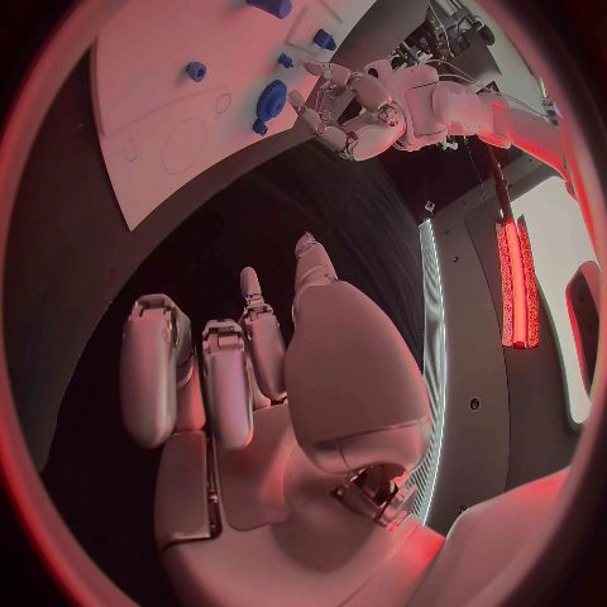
camera to the surface at (225, 132) distance pls
A. 75 cm
B. 37 cm
C. 18 cm
D. 153 cm
Answer:
C
Depth check: is the surface at (189, 171) in front of the surface at (178, 210) from the camera's point of view?
A. No
B. Yes
Answer:
B
which is nearer, the surface at (191, 180) or the surface at (245, 153)
A. the surface at (191, 180)
B. the surface at (245, 153)
Answer:
A
What's the camera depth reading for the surface at (171, 180)?
A. 23 cm
B. 16 cm
C. 11 cm
Answer:
B
